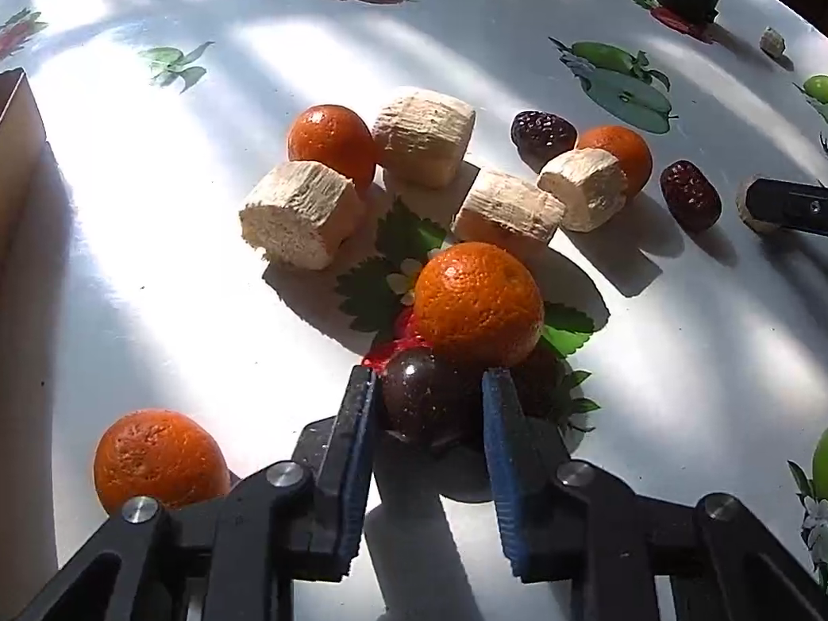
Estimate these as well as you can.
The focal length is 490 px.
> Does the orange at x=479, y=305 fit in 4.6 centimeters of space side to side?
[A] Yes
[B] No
A
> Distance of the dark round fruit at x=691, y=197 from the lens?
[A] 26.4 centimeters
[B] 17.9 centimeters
B
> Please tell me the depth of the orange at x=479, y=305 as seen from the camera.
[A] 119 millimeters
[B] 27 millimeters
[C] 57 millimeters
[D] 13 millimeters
A
